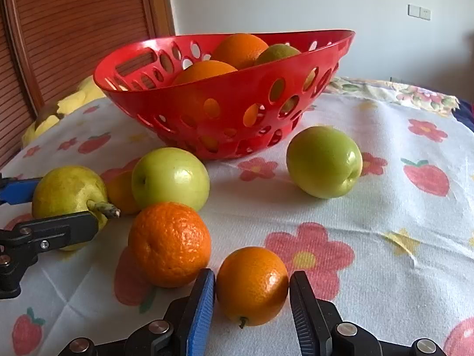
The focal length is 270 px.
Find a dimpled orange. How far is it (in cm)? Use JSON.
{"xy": [252, 286], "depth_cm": 11.0}
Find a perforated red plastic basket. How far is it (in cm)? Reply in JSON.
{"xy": [223, 113], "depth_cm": 16.8}
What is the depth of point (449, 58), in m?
1.34
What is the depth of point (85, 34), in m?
0.72
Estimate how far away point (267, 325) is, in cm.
12.6
